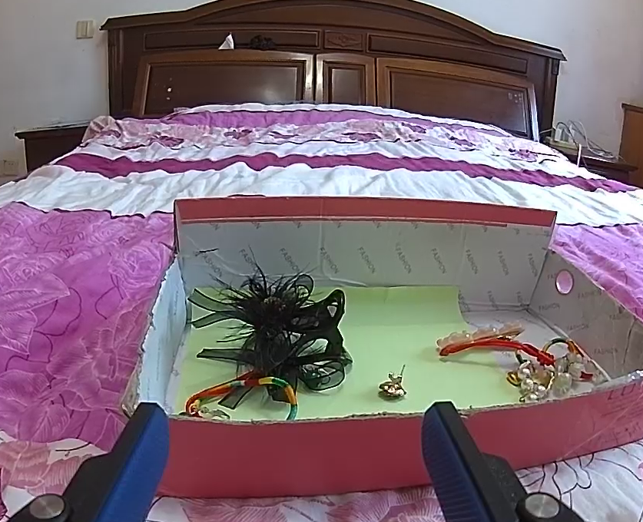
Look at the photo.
Q1. Give a pixel on a black feathered hair ornament, and its distance along the optical axis in centimeters.
A1. (276, 325), 24.9cm

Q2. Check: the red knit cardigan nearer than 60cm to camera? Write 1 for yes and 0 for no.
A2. red knit cardigan not visible

Q3. Estimate the distance between the camera and the small gold earring. Answer in centimeters.
A3. about 24.6cm

Q4. How far apart are point (208, 355) and the wooden headboard @ (337, 53) in real space, point to point, in centimeters?
A4. about 183.5cm

Q5. What distance is point (535, 45) from the camera at, in centimeters?
A5. about 187.8cm

Q6. Point to the pink cardboard box.
A6. (376, 456)

